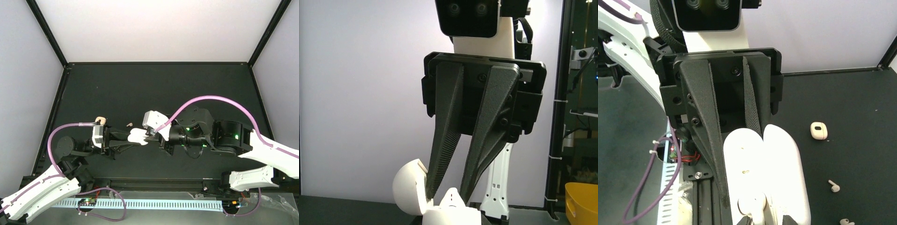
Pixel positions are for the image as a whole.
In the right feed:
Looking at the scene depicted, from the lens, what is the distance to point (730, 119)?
0.177 m

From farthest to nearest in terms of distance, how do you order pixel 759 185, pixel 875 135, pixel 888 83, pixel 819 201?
pixel 888 83 → pixel 875 135 → pixel 819 201 → pixel 759 185

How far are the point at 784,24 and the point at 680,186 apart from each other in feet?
1.791

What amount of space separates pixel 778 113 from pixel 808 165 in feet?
0.592

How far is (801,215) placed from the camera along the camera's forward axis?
92mm

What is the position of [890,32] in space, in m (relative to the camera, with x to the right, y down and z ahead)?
(0.538, -0.299, 0.722)

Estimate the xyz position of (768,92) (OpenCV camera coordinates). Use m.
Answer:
(0.016, -0.015, 0.149)

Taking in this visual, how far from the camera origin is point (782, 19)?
62.0 centimetres

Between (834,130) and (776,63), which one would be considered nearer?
(776,63)

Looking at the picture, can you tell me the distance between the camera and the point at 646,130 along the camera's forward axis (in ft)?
1.844

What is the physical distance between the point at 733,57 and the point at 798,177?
97 millimetres

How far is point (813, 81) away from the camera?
71.4 centimetres

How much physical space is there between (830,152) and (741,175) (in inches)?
19.03

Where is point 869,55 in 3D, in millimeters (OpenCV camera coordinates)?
(497, -231, 786)

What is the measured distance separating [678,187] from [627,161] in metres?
0.151

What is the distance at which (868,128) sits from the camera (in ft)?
1.935

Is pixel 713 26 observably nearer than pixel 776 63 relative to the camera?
Yes

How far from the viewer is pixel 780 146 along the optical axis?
0.109 meters

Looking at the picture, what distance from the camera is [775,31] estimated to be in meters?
0.649

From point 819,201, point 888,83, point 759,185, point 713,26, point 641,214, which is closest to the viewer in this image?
point 759,185

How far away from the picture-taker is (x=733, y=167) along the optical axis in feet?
0.393

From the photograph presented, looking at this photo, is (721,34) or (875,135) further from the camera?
(875,135)

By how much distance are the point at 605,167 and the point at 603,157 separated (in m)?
0.029
